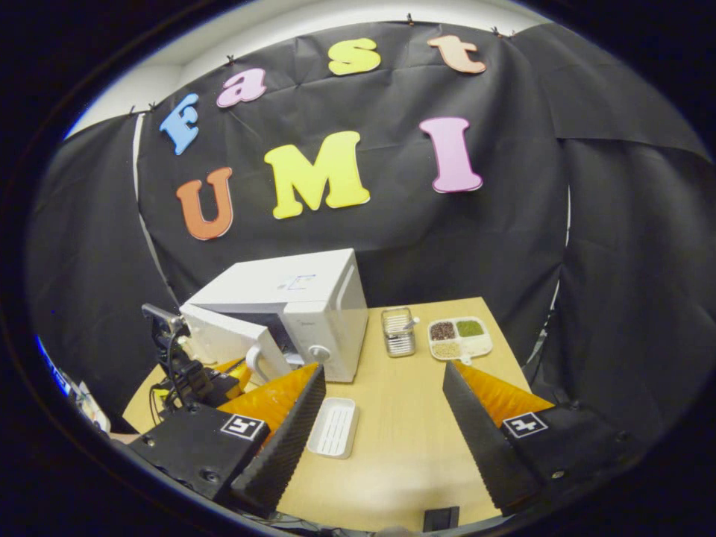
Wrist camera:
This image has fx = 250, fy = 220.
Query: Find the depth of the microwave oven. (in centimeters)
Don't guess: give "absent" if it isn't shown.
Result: 42.7 centimeters
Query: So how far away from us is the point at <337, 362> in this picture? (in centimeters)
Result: 46.4 centimeters
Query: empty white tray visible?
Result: yep
